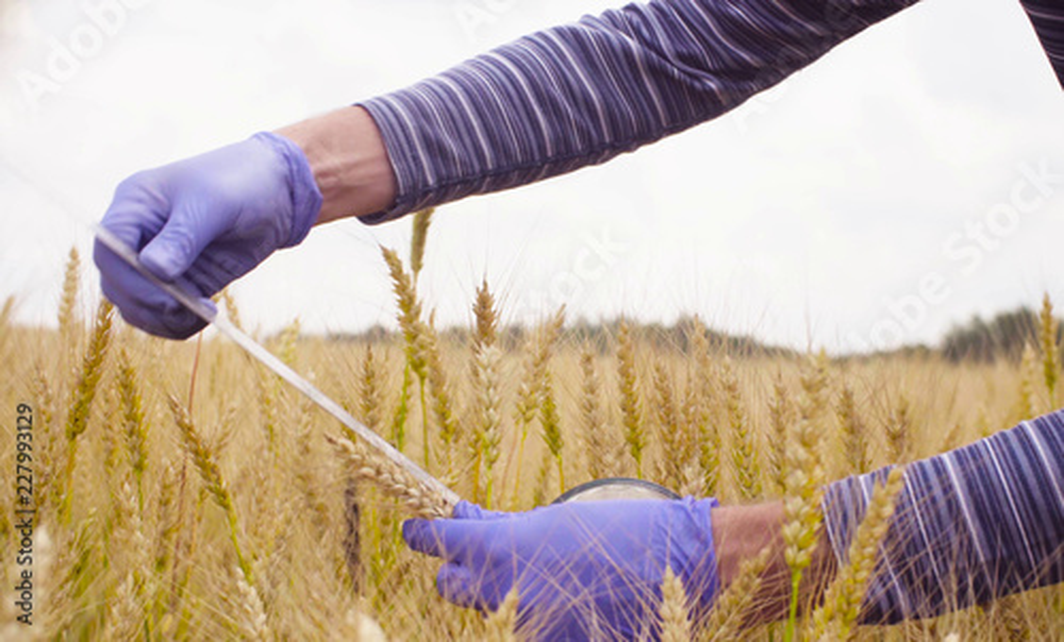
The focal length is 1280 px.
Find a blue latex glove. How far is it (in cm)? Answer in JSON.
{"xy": [205, 226], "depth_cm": 73.5}
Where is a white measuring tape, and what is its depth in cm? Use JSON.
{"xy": [271, 364], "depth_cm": 63.7}
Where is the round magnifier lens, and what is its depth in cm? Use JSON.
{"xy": [616, 490], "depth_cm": 74.2}
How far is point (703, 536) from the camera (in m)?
0.700
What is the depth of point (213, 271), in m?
0.788
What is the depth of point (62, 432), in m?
0.734
